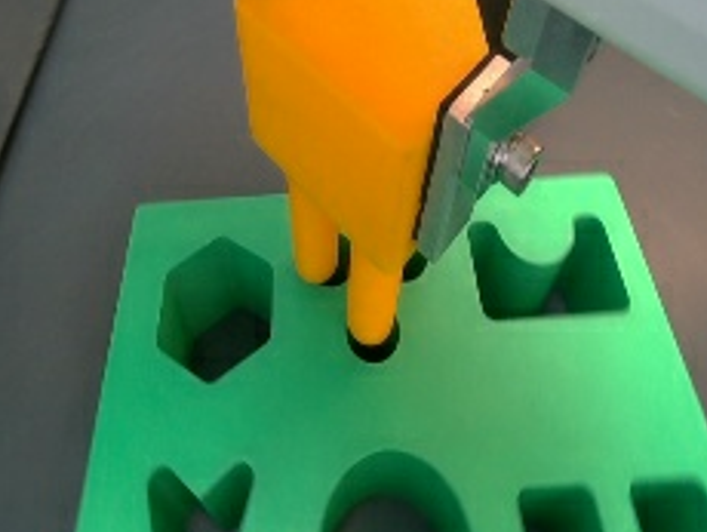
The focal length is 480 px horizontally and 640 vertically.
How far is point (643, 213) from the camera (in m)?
0.275
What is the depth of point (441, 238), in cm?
12.5
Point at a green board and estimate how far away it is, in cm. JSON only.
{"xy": [536, 401], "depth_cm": 18.0}
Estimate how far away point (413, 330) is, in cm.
19.5
